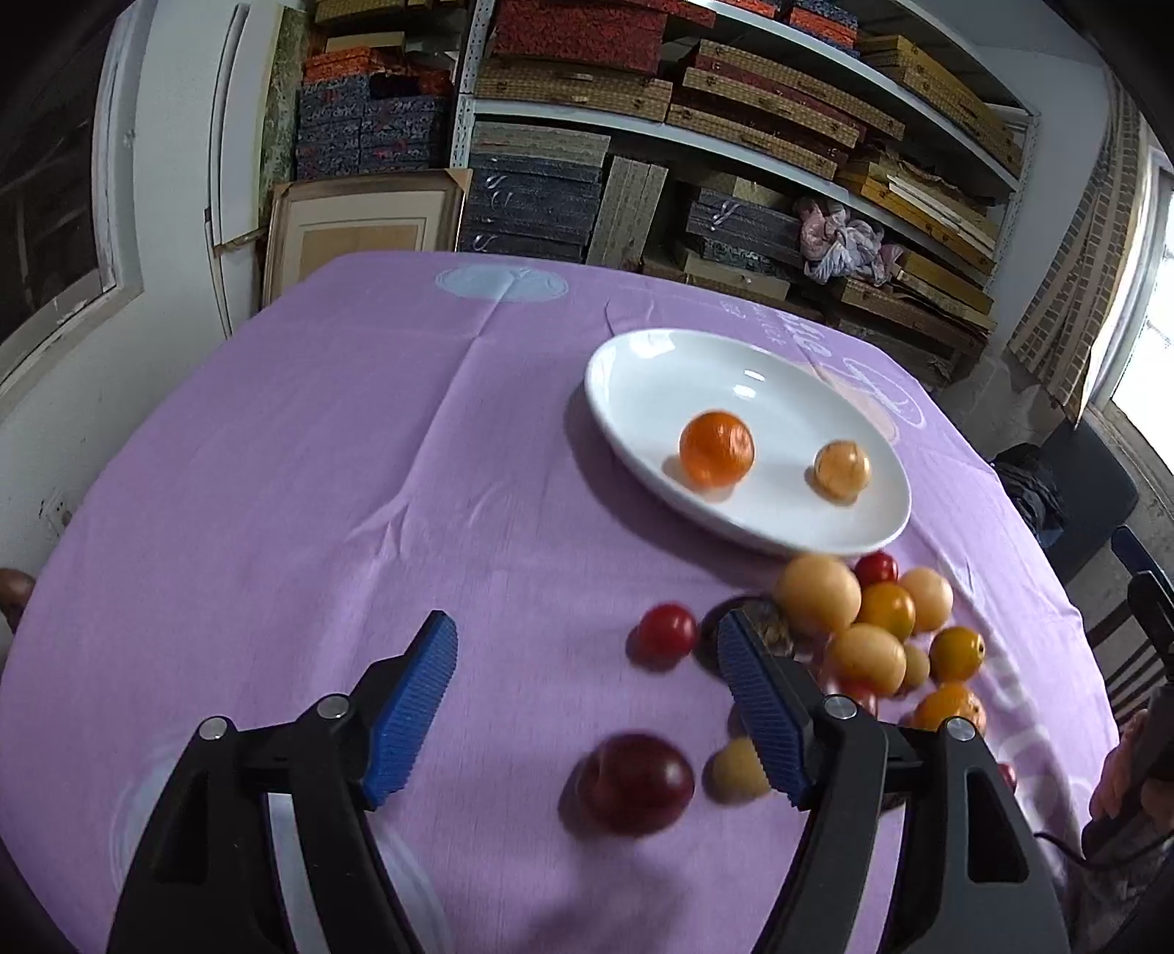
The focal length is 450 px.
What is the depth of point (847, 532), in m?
0.266
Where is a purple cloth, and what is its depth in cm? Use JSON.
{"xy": [393, 448], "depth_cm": 26.3}
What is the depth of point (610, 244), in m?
1.218
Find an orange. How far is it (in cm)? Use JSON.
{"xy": [715, 442], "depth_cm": 24.7}
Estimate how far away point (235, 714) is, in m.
0.131
